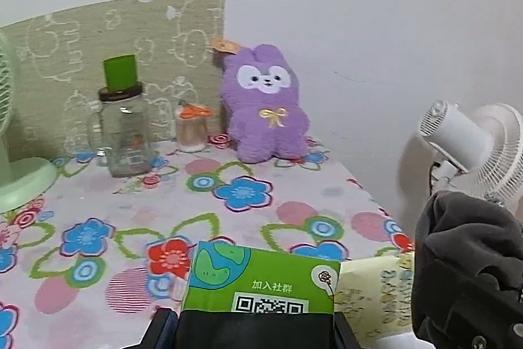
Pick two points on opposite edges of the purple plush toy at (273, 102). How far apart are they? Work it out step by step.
Physical span: about 11.9 cm
Endpoints: (229, 112), (298, 97)
Span in the image = sqrt((298 - 229)^2 + (112 - 97)^2) = 71 px
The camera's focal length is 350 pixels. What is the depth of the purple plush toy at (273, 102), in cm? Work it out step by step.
Distance = focal length * physical span / span in the image = 350 * 11.9 / 71 = 58.7 cm
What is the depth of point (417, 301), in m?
0.10
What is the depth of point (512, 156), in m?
0.53
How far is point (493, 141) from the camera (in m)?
0.60
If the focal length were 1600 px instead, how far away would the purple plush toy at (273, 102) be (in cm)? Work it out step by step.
Distance = focal length * physical span / span in the image = 1600 * 11.9 / 71 = 268.2 cm
